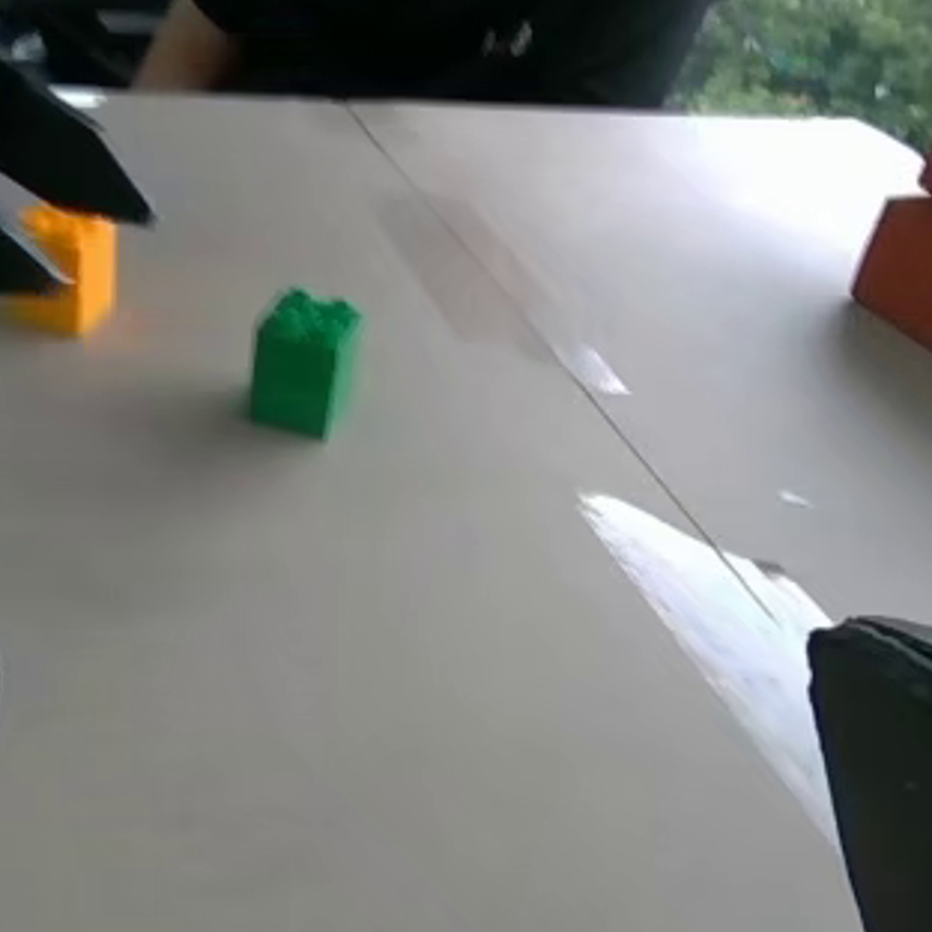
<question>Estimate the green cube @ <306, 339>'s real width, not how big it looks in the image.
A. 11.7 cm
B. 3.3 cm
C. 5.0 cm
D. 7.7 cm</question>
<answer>B</answer>
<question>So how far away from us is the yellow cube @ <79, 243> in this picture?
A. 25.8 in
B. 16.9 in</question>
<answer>B</answer>
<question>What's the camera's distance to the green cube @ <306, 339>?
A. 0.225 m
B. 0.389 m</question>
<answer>B</answer>
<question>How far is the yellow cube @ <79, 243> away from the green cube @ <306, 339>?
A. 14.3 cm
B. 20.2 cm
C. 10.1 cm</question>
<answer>C</answer>
